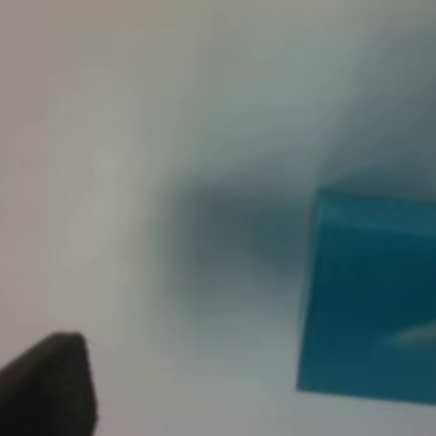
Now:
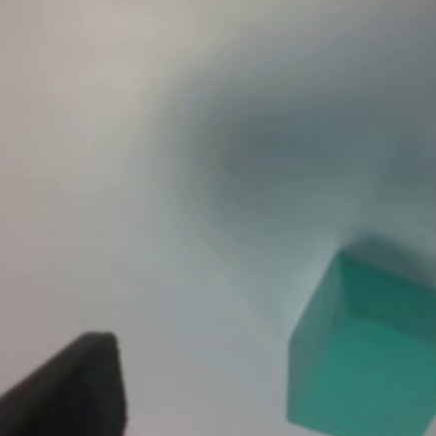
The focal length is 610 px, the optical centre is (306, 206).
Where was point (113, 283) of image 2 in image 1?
out of view
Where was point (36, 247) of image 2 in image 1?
out of view
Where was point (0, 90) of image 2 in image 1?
out of view
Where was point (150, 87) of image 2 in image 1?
out of view
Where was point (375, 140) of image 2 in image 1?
out of view
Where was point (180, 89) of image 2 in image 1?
out of view
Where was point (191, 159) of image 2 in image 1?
out of view
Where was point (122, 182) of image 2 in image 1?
out of view
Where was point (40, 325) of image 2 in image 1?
out of view
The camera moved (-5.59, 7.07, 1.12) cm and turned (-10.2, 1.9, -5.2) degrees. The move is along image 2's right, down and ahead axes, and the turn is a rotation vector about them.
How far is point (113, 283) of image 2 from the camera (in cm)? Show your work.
In image 1: out of view, so can't triangulate
Depth ≈ 19.8 cm
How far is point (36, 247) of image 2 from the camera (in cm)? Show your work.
In image 1: out of view, so can't triangulate
Depth ≈ 19.3 cm
